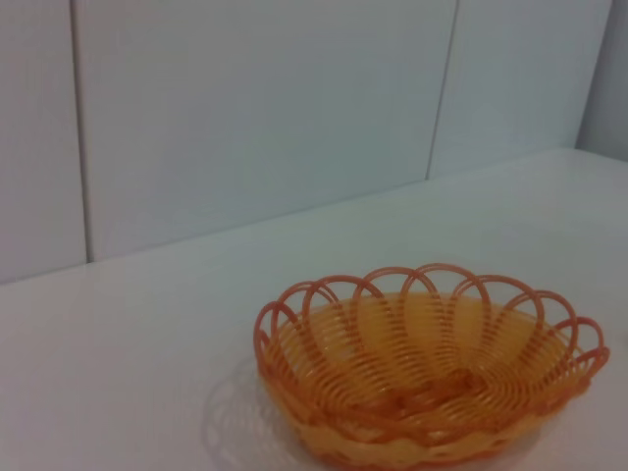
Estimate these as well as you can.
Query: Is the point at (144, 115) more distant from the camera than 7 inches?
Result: Yes
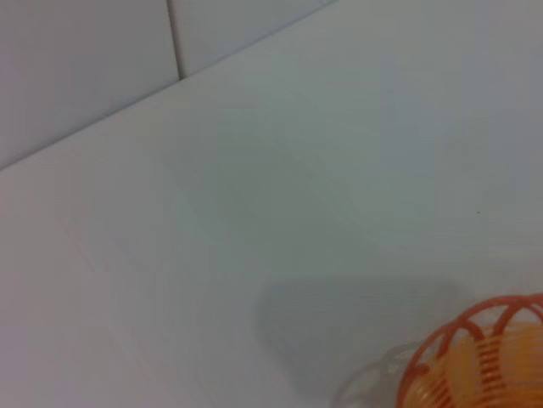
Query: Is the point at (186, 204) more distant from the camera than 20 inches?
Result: No
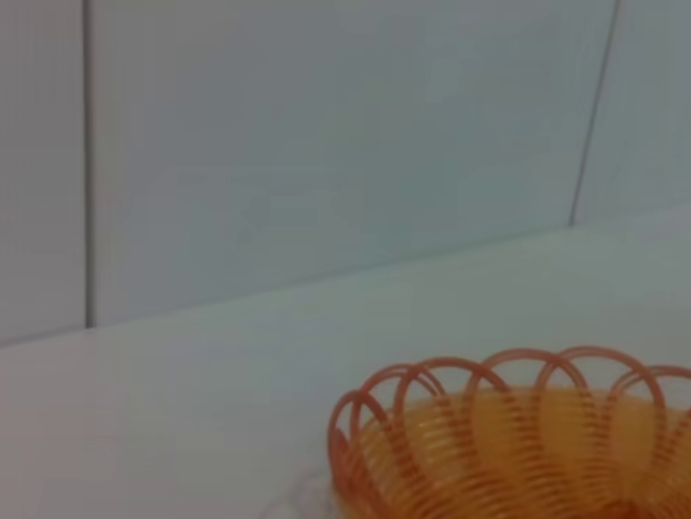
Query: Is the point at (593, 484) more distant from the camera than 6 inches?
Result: Yes
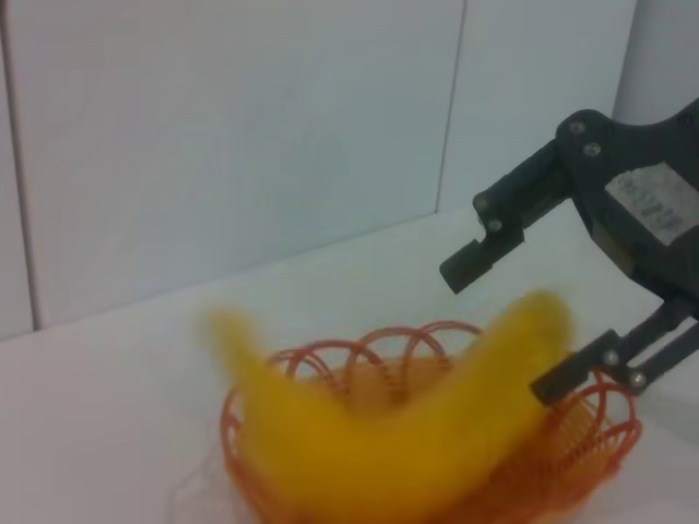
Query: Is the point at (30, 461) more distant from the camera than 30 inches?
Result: No
